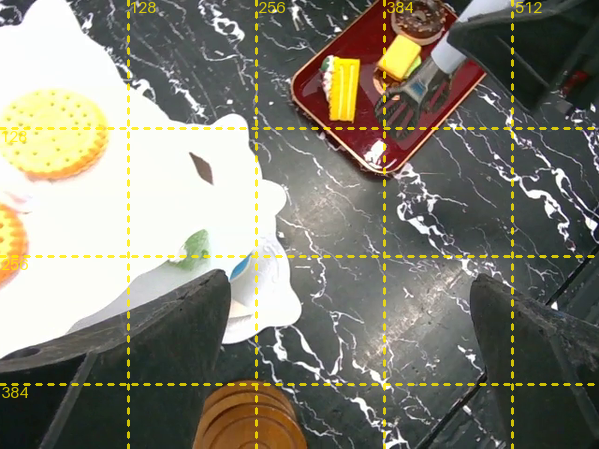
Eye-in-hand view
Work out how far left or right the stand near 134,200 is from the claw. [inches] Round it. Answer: About 4 inches left, I think.
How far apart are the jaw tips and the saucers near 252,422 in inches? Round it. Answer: 13 inches from the fingertips.
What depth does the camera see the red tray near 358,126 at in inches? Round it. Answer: Roughly 20 inches.
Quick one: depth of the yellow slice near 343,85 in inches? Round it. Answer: Roughly 19 inches from the viewpoint.
